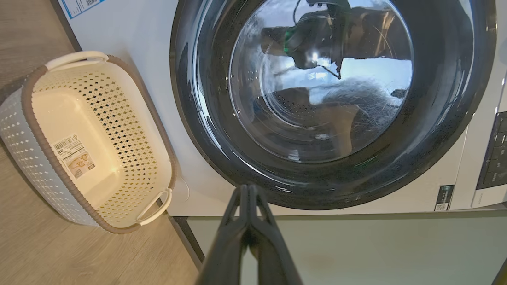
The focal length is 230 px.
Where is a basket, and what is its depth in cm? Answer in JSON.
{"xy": [82, 131], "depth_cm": 47.2}
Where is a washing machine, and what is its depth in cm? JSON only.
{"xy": [357, 104], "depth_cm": 38.7}
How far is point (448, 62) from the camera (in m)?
0.309
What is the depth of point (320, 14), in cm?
33.9
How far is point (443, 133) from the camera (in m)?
0.339
